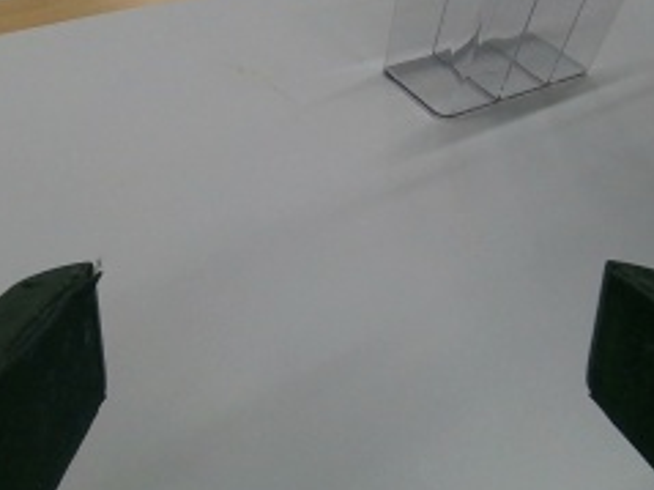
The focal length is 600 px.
Operator: Estimate the camera's range to the spot at pixel 389,463. I need it in centimetres.
Robot: ~19.6 cm
Operator: Tell which is farther away: the spot at pixel 223,28 or the spot at pixel 195,239.
Robot: the spot at pixel 223,28
Operator: In this picture, how far from the camera is the spot at pixel 212,332, in centimetres?
Robot: ~22.3 cm
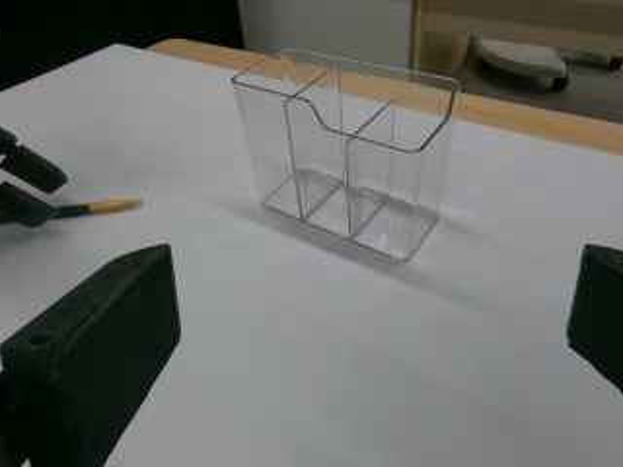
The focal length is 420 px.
Operator: Estimate the camera's range to the spot at pixel 374,76. I need it in centimetres.
Robot: ~26.6 cm
Operator: Tell which is farther away: the spot at pixel 499,152 or the spot at pixel 573,203.
Robot: the spot at pixel 499,152
Operator: In this picture, how far from the camera is the spot at pixel 162,434, in centimetres?
Robot: ~20.8 cm
